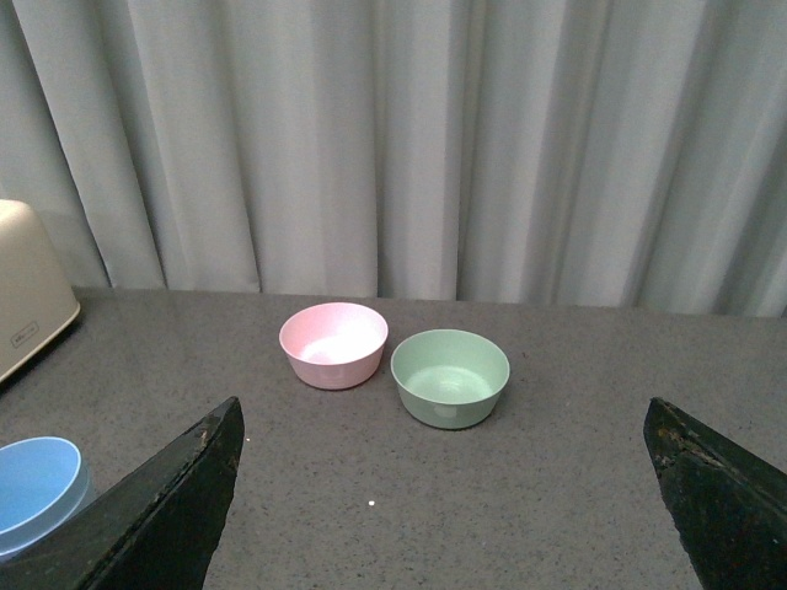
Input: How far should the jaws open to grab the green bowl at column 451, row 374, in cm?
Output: 11.4 centimetres
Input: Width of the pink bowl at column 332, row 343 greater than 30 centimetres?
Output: no
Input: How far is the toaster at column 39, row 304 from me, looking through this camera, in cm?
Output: 57.0 centimetres
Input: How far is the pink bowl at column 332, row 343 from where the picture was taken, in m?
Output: 0.599 metres
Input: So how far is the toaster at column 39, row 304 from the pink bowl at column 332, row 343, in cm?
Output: 34.6 centimetres
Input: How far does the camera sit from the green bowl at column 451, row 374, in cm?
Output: 54.3 centimetres
